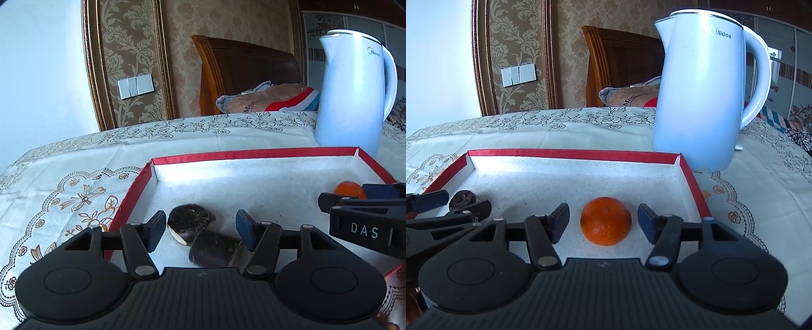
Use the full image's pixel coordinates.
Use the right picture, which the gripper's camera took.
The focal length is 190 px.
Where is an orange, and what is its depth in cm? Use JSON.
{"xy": [605, 220], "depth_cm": 14.3}
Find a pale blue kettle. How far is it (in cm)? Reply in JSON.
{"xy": [708, 96], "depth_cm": 21.6}
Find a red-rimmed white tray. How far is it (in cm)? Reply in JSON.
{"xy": [573, 155], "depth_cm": 23.9}
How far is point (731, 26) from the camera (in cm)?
15.7
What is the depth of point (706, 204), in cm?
15.0
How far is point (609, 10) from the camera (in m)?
1.00
